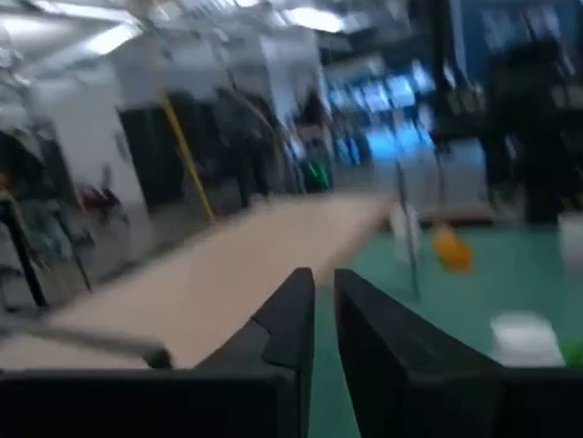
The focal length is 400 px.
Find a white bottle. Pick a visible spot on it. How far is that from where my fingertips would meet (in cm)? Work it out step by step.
Where the fingertips would meet: pixel (324, 288), depth ~ 11.0 cm
White bottle: pixel (577, 234), depth ~ 51.1 cm
Ahead = object depth - fingertip depth = 51.1 - 11.0 = 40.1 cm
Right of the fingertips ~ 36.2 cm
Down from the fingertips ~ 0.3 cm
Distance = sqrt(ahead**2 + right**2 + down**2) = sqrt(40.1**2 + 36.2**2 + 0.3**2) = 54.0 cm
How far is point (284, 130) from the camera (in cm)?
414.9
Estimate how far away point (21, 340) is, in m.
0.291
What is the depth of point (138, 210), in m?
4.160
